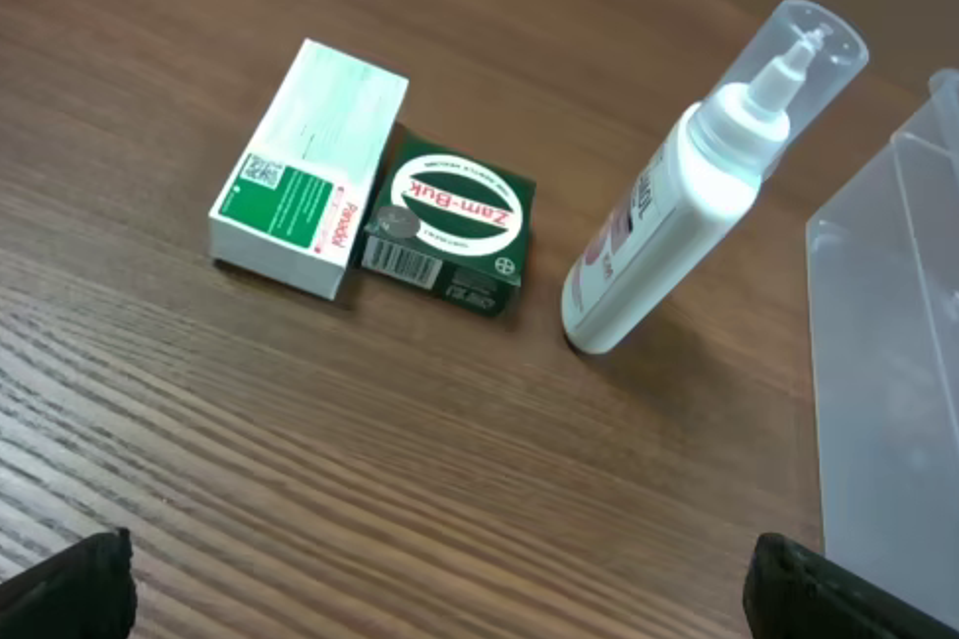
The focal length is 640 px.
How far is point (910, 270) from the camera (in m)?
0.269
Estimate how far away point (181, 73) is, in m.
0.291
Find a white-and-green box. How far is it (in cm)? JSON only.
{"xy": [291, 203], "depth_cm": 23.6}
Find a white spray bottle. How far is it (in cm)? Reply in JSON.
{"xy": [698, 185], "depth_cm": 20.0}
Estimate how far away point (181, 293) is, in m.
0.233
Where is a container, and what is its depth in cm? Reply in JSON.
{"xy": [942, 231], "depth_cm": 25.8}
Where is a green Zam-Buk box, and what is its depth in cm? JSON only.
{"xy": [449, 223], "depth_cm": 25.7}
